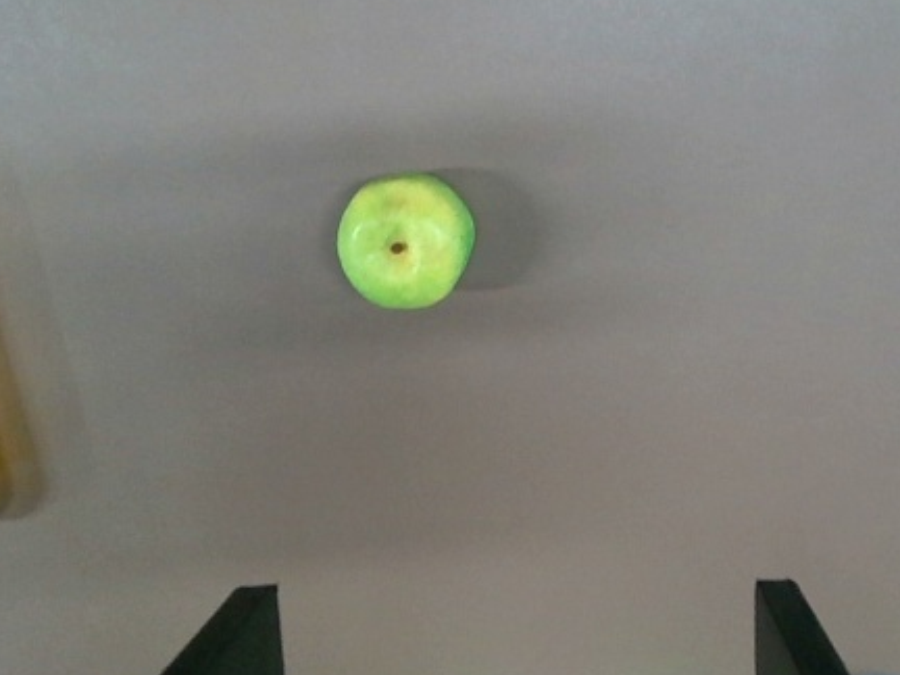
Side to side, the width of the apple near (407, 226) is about 7.7 centimeters.
